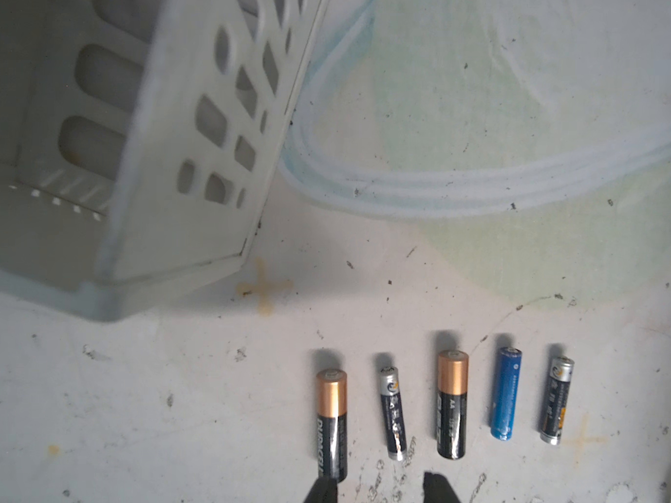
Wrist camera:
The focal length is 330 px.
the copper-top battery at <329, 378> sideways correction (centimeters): 2.3 to the left
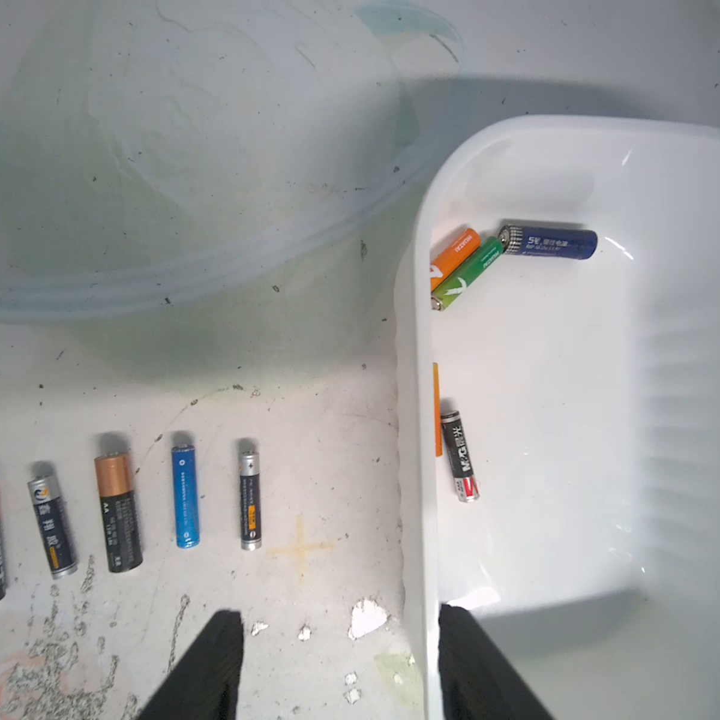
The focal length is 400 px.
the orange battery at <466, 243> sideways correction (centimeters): 6.0 to the right
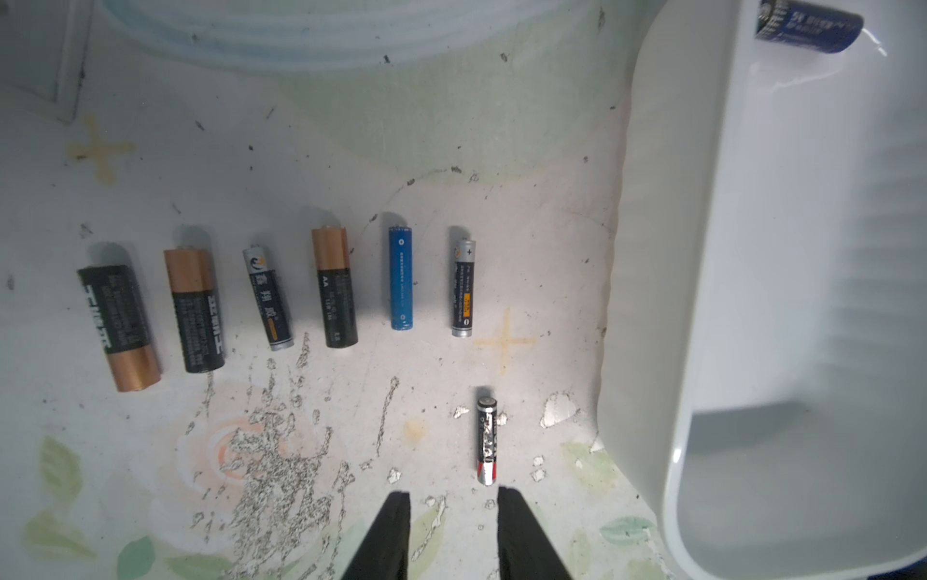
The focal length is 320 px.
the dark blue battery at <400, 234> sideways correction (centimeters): 2.4 to the left
